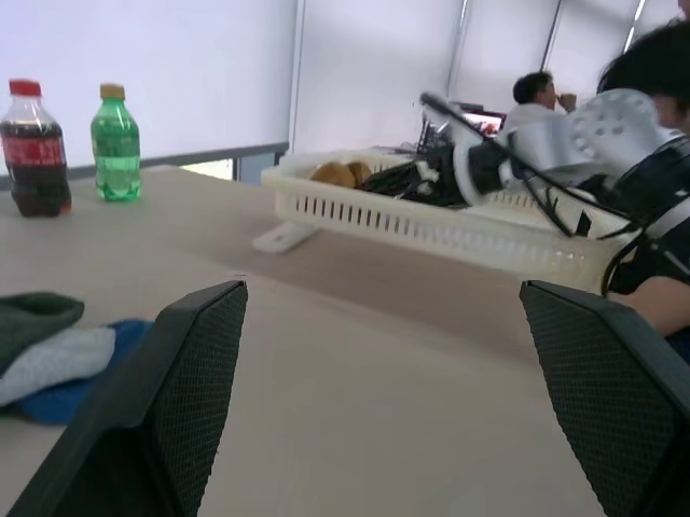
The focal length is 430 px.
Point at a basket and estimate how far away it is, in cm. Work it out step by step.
Position in the image: (507, 236)
Edges: (264, 170), (614, 254)
Size in pixels = sqrt((614 - 264)^2 + (254 - 170)^2) = 360 px
Physical size: about 31.6 cm
Distance from the camera = focal length * physical size / size in pixels = 430 * 31.6 / 360 = 37.7 cm
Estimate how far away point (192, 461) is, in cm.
6.8
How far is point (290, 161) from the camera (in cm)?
50.7
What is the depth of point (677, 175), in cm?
29.6
